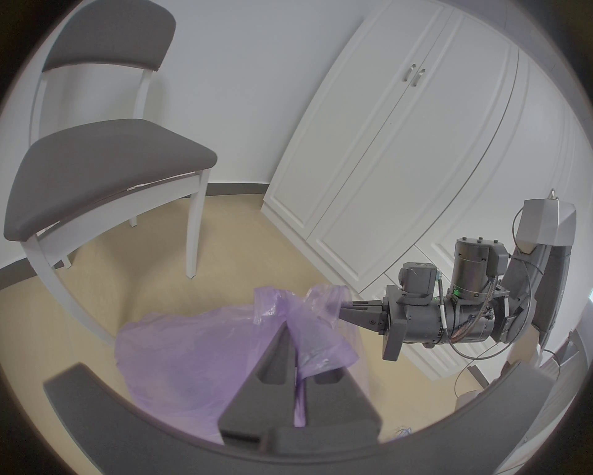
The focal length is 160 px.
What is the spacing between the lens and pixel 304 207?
32.73 inches

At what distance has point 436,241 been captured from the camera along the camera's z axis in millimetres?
509

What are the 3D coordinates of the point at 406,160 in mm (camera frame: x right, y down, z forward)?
(427, -302, 513)

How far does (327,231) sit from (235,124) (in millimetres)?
742

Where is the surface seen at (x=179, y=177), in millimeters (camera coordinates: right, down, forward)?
(-231, -118, 259)

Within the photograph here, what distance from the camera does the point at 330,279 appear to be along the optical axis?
2.783ft

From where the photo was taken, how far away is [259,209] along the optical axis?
1.069 meters

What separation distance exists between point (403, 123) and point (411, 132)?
0.165ft

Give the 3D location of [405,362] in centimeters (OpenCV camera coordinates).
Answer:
(57.6, 66.7, 61.1)

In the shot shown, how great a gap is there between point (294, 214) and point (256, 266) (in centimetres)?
35.2

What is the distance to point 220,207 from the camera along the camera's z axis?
877mm

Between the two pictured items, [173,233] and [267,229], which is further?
[267,229]

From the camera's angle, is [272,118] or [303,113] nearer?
[272,118]

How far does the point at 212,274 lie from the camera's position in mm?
560

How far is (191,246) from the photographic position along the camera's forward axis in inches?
16.46

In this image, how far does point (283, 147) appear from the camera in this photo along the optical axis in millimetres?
1065

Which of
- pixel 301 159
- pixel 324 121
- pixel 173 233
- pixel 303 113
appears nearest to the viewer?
pixel 173 233

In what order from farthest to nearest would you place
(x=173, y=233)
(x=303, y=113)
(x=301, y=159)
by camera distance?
(x=303, y=113) > (x=301, y=159) > (x=173, y=233)

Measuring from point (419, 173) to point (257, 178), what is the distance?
3.265 feet

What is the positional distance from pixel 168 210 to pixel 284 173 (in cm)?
64.4

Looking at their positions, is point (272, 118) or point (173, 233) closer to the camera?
point (173, 233)

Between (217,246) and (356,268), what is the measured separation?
25.78 inches

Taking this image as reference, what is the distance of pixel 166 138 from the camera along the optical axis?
9.79 inches
